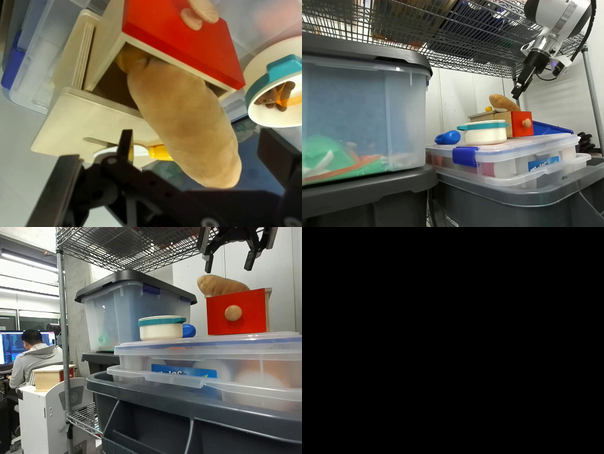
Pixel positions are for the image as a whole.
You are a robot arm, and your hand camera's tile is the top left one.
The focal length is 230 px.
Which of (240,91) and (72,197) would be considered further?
(240,91)

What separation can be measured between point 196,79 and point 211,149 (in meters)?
0.06

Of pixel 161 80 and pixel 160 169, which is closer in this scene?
pixel 161 80

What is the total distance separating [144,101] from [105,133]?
84mm

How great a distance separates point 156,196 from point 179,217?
0.046 ft

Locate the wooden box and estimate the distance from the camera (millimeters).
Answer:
(74,122), 226 millimeters

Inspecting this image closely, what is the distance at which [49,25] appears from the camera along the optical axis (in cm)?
27.2

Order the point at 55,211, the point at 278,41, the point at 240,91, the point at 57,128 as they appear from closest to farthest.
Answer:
the point at 55,211 → the point at 57,128 → the point at 278,41 → the point at 240,91

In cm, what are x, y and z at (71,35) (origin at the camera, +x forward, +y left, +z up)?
(27.1, 9.3, 9.0)

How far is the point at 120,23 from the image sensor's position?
6.24 inches

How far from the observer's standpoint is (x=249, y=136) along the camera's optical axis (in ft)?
1.66

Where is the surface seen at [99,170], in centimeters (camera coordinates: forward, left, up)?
(11.3, 2.5, -2.8)

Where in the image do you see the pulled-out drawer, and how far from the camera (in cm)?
(181, 53), 16.3 cm

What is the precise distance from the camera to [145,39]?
15.4cm

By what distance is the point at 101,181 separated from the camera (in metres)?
0.11

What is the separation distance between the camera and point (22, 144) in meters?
1.10

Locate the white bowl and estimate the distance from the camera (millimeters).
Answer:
(294, 47), 256 millimeters

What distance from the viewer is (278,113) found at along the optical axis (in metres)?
0.34

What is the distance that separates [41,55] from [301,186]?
0.32 meters

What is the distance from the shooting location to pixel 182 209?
2.93 inches
